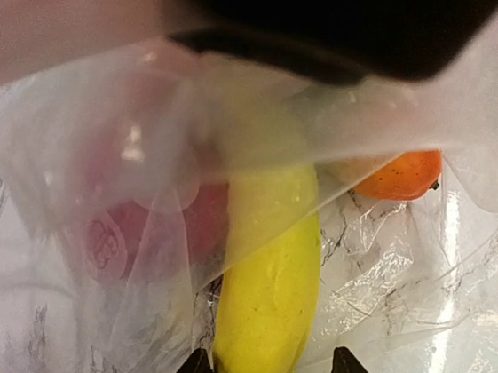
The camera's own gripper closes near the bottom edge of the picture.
> If the gripper moves 17 cm in the direction it points, is it still short of the red fruit at (147, 234), or not?
no
> how far left right up down to get on the yellow banana at (267, 313)
(in centimeters) Answer in a sentence.
Getting the TCP in line with the yellow banana at (267, 313) takes 0.1 cm to the left and 2.3 cm up.
> lateral offset of the red fruit at (147, 234) from the gripper fingers, in centimeters? Answer in a sentence.
The side-to-side move that centers the gripper on the red fruit at (147, 234) is 7.5 cm to the left.
